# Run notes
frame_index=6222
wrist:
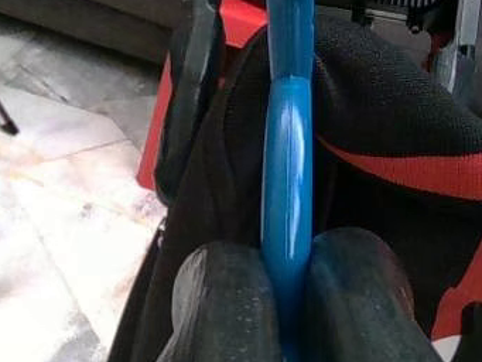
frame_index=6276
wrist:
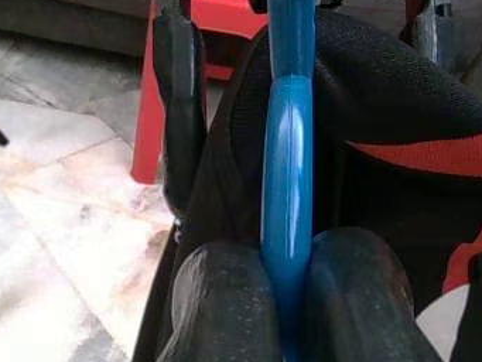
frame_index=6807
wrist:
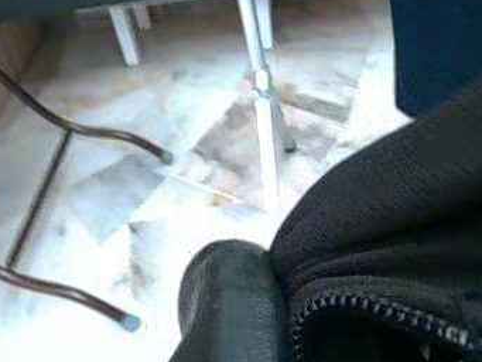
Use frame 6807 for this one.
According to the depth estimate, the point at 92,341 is 90.6 cm from the camera.
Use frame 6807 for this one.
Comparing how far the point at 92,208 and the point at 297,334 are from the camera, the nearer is the point at 297,334.
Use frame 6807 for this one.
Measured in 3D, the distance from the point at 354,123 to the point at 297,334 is 122.1 cm.
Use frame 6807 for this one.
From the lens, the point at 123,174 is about 122.6 cm away.
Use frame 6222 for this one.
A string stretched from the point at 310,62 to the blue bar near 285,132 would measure 1.7 cm.
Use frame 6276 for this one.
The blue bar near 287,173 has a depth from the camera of 9.7 cm.
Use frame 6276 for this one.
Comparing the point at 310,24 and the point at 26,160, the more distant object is the point at 26,160.
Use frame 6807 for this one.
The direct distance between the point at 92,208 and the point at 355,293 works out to 113.7 cm.
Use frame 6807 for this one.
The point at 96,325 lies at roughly 93.0 cm from the camera.
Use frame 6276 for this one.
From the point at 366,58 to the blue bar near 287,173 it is 4.6 cm.
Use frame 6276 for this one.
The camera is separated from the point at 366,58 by 12.9 cm.
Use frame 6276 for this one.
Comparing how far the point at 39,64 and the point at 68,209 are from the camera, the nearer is the point at 68,209.
